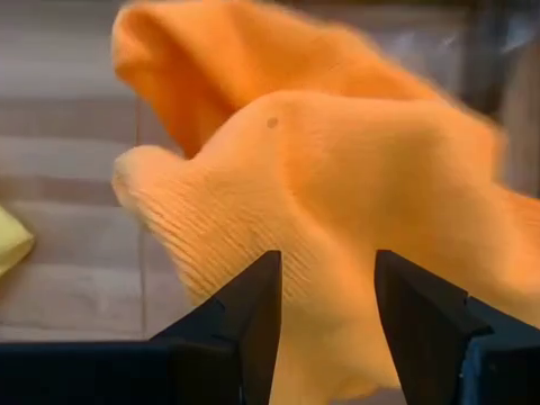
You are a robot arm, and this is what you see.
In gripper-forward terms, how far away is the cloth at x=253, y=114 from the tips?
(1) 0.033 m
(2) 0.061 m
(1)
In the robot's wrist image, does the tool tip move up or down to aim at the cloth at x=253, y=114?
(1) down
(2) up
(2)
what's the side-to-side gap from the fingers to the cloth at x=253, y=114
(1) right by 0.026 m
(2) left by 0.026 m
(2)
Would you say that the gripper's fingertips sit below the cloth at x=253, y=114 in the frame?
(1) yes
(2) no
(1)
